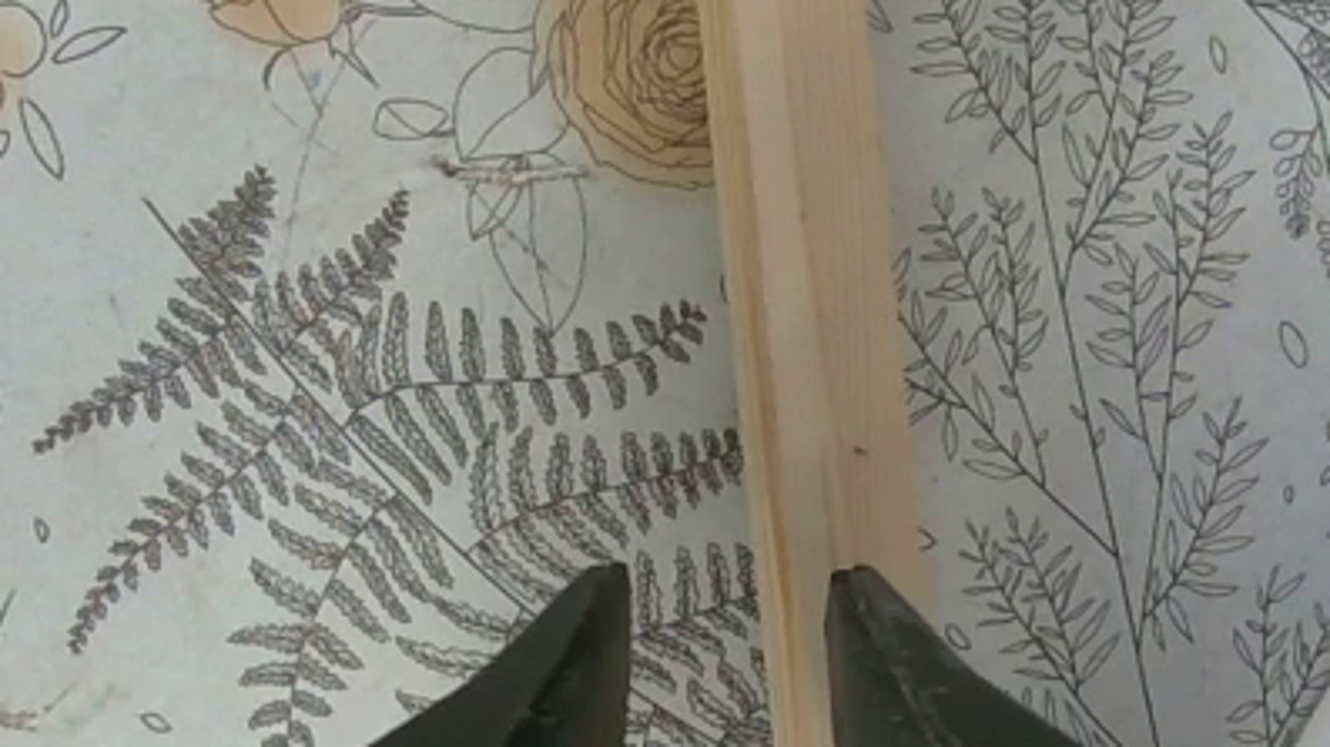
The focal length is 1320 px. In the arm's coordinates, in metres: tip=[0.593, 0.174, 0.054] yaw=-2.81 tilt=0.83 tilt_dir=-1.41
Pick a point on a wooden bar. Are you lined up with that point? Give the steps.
Wooden bar: pixel (772, 209)
Going straight down, the gripper lands at: (677, 532)
Offset right in the picture: about 0.008 m
Offset up in the picture: about 0.044 m
Picture right, in the arm's axes = (cos(yaw), sin(yaw)) = (cos(-2.81), sin(-2.81)) = (-0.946, -0.326)
Picture up, in the arm's axes = (-sin(yaw), cos(yaw)) = (0.326, -0.946)
Move = offset right * picture right + offset up * picture up = 0.008 * (-0.946, -0.326) + 0.044 * (0.326, -0.946) = (0.007, -0.044) m
Target = tip + move = (0.593, 0.174) + (0.007, -0.044) = (0.600, 0.130) m
Distance to move = sqrt(0.007^2 + (-0.044)^2) = 0.045 m
Lined up (within 0.02 m)? 0.045 >= 0.02, so no
